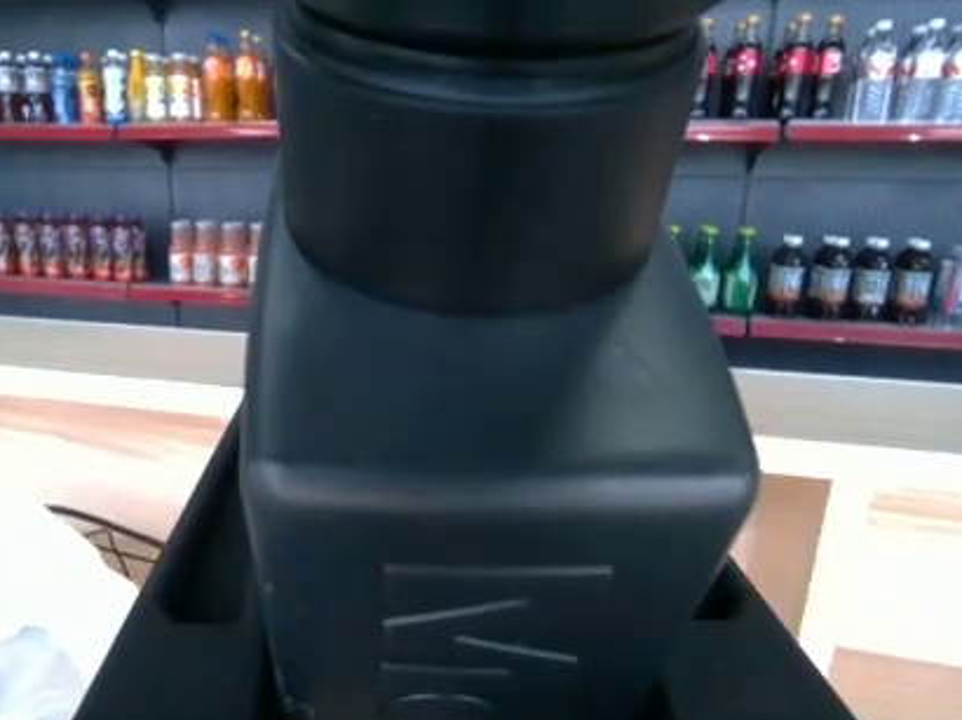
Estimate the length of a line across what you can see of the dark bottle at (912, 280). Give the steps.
Real span ≈ 17.4 cm
Edges: (908, 323), (917, 237)
Span in pixels = sqrt((917 - 908)^2 + (323 - 237)^2) = 86 px
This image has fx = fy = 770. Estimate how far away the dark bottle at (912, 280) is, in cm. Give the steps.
Depth = focal length * real span / span in pixels = 770 * 17.4 / 86 = 155.8 cm
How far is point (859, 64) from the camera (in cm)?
149.6
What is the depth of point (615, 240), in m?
0.06
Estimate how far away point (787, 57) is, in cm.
151.8
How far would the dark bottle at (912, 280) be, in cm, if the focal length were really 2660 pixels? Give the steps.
Depth = focal length * real span / span in pixels = 2660 * 17.4 / 86 = 538.2 cm
